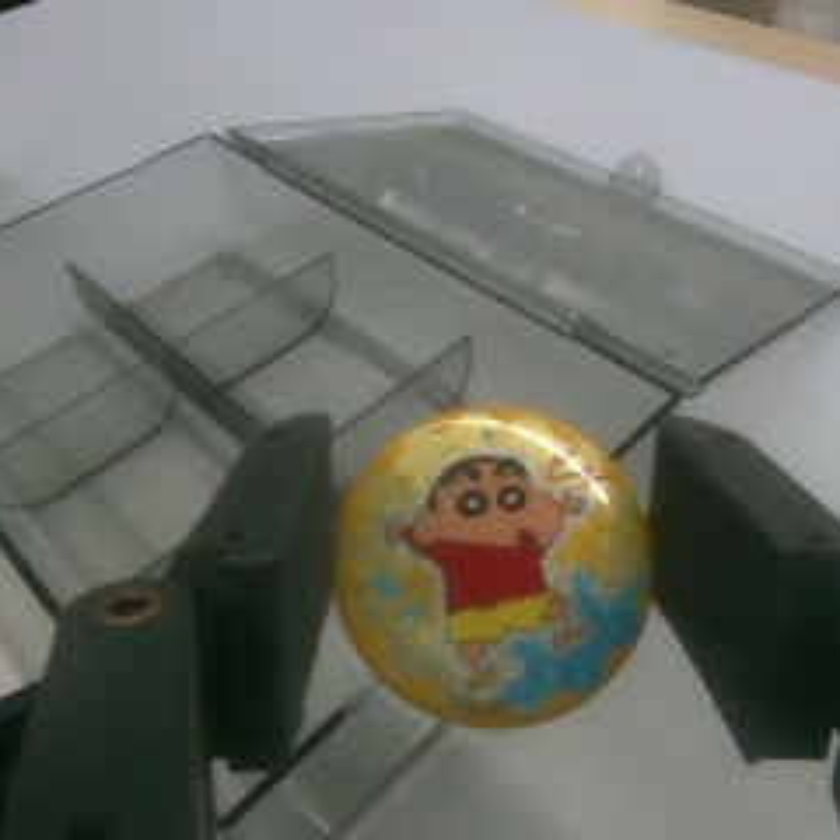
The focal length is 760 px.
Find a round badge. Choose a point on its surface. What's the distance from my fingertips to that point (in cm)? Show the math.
Where the fingertips would meet: pixel (485, 464), depth ≈ 11.2 cm
Round badge: pixel (491, 533), depth ≈ 8.5 cm
Ahead = object depth - fingertip depth = 8.5 - 11.2 = -2.7 cm
Right of the fingertips ≈ -0.1 cm
Down from the fingertips ≈ 0.6 cm
Straight-line distance = √(ahead² + right² + down²) = √((-2.7)² + (-0.1)² + 0.6²) = 2.8 cm
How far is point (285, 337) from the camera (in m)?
0.242
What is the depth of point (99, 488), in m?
0.210
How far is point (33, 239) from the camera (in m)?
0.227
